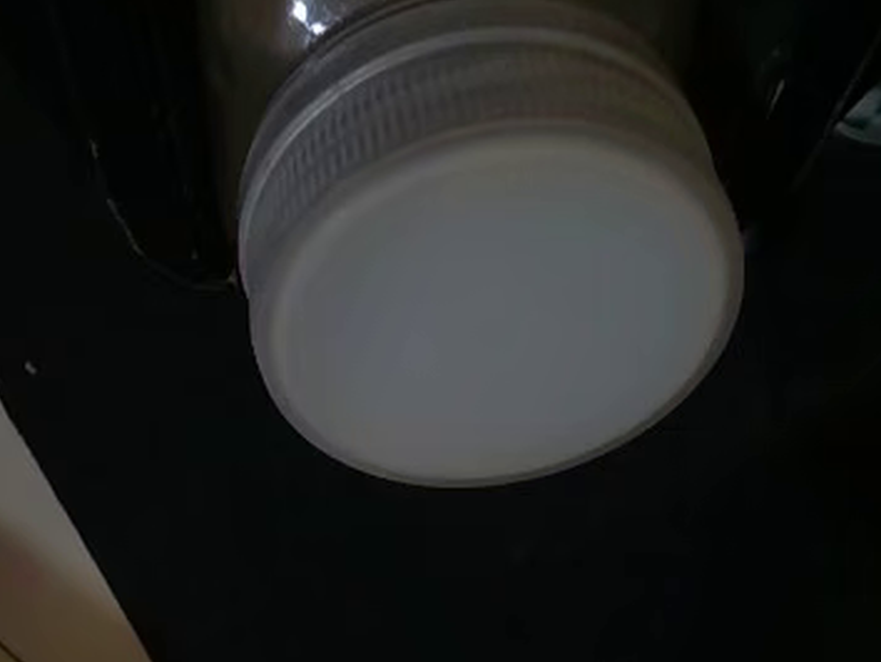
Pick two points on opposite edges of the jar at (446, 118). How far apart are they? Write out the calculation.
Actual span ~ 3.3 cm
Opposite edges: (220, 149), (676, 87)
Span in pixels = sqrt((676 - 220)**2 + (149 - 87)**2) = 460 px
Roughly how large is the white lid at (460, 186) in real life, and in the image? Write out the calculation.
Actual span ~ 3.6 cm
Opposite edges: (401, 8), (555, 469)
Span in pixels = sqrt((555 - 401)**2 + (469 - 8)**2) = 486 px
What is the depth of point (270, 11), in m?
0.07
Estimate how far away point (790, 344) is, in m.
0.56
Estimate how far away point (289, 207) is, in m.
0.06
